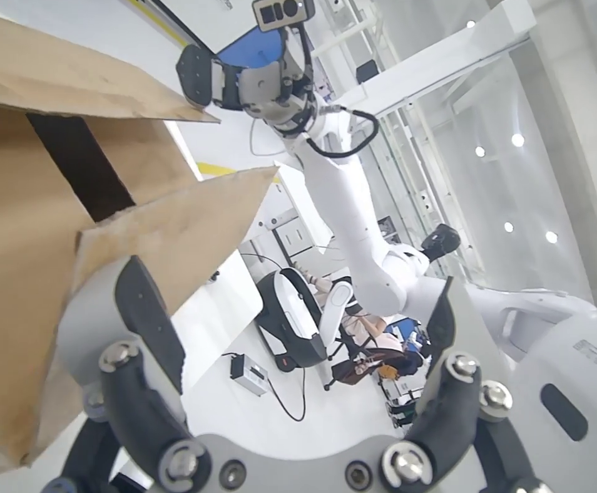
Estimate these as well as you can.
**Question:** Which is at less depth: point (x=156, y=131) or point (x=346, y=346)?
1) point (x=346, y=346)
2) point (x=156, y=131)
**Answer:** 2

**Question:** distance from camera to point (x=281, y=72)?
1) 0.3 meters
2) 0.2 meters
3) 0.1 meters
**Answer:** 1

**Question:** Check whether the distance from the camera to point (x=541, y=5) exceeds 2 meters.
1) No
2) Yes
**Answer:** 2

